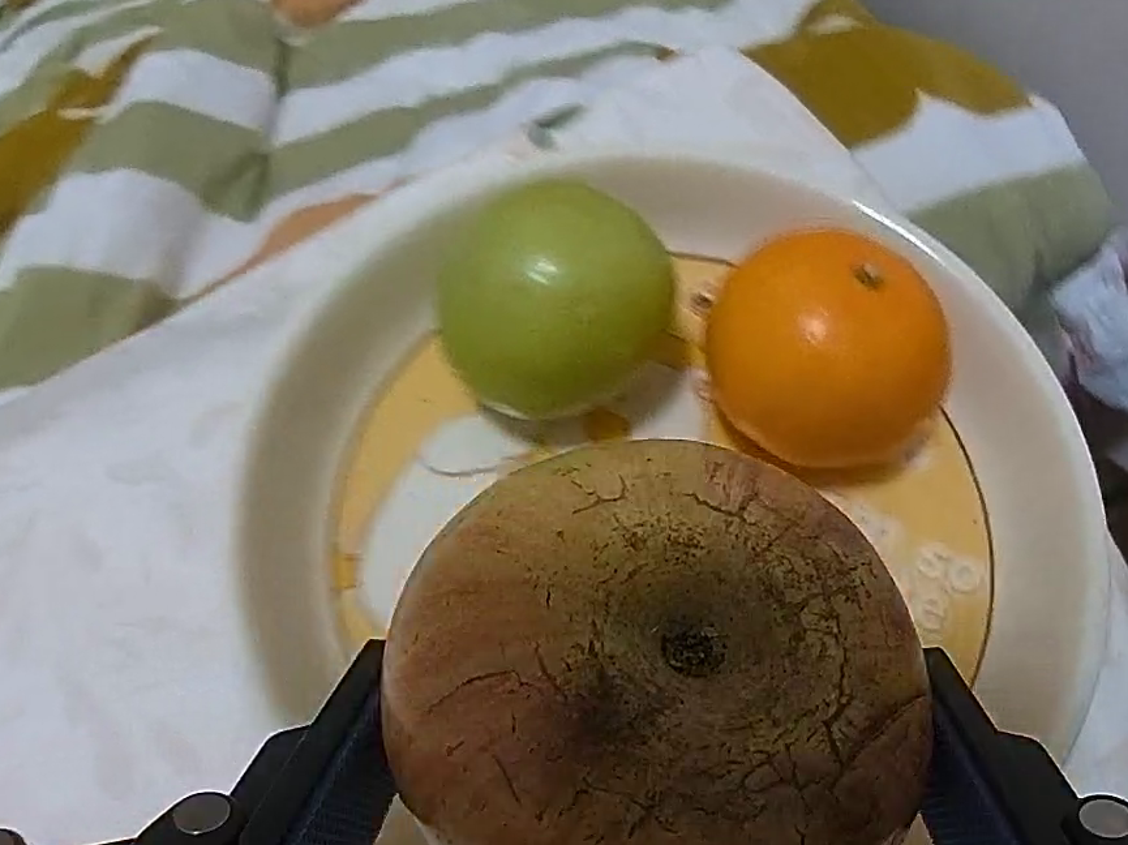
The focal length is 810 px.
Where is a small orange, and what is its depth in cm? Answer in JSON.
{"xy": [827, 333], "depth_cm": 16.4}
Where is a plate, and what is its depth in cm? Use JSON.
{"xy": [371, 445], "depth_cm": 18.8}
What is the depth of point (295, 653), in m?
0.149
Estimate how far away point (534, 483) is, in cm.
9.4
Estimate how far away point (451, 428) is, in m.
0.193
